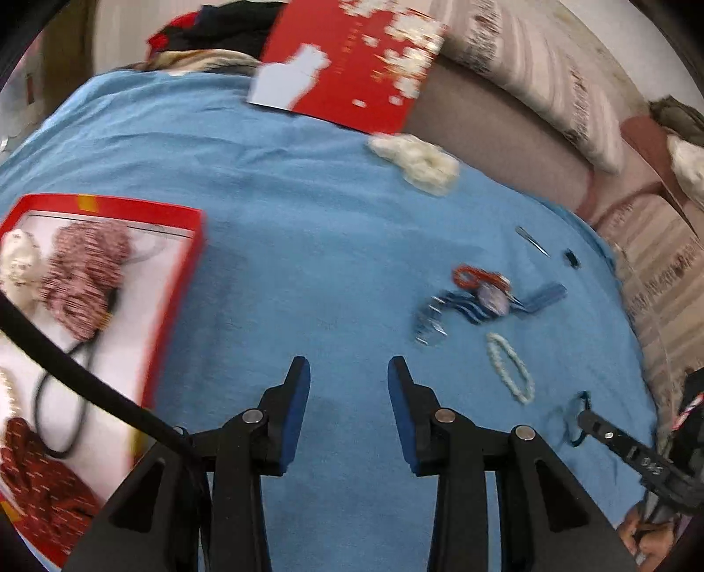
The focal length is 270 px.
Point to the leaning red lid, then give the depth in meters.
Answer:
(352, 62), 0.280 meters

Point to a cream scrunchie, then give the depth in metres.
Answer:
(418,161), 0.296 metres

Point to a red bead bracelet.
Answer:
[473, 275]

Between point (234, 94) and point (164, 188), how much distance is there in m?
0.254

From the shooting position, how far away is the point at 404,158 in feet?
0.950

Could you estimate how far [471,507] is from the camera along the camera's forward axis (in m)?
0.041

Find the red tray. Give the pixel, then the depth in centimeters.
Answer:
(176,286), 13.2 centimeters

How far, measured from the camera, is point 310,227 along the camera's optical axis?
0.217 metres

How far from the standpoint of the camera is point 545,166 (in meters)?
0.443

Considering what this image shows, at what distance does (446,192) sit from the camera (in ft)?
1.079

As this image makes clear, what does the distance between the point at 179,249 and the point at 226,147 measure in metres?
0.151

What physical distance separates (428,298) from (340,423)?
0.125 meters

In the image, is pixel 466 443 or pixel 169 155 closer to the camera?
pixel 466 443

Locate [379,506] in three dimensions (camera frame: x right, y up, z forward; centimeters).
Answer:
(1.7, -12.6, 12.6)

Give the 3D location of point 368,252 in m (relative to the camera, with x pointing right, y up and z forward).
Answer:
(0.015, 0.035, 0.222)

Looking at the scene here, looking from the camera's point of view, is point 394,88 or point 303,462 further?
point 394,88

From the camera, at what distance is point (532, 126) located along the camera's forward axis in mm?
389

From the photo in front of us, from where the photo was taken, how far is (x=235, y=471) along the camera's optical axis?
5.3 cm

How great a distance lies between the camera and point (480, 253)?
277 millimetres

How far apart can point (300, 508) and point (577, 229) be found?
29.63 inches

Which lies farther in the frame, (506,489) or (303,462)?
(303,462)
